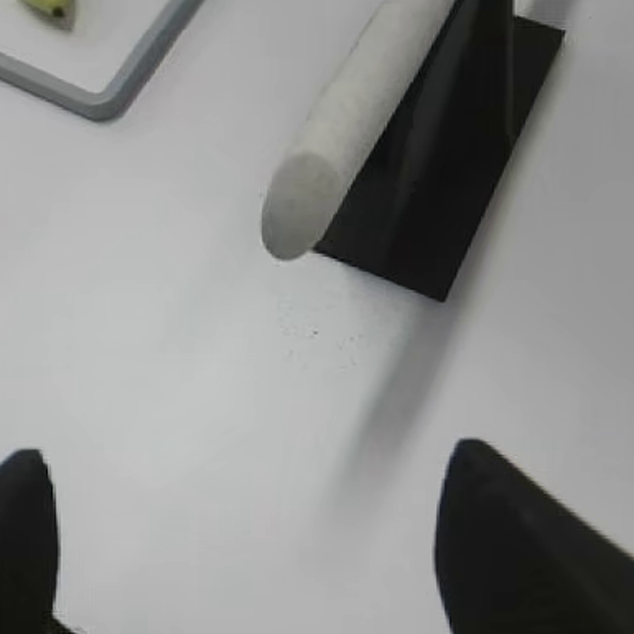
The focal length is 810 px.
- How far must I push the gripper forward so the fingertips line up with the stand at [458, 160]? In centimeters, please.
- That'd be 26.1 centimeters.
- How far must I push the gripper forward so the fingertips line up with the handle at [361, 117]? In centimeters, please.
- That'd be 11.6 centimeters.
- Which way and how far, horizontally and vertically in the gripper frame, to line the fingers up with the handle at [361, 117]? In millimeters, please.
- Move 32 millimeters right and 39 millimeters up.
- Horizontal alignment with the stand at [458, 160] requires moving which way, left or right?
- I'd say right.
